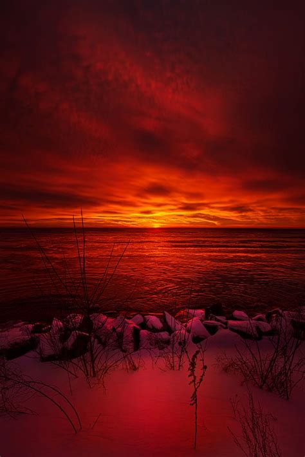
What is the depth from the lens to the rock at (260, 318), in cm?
597.7
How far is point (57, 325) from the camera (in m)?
4.906
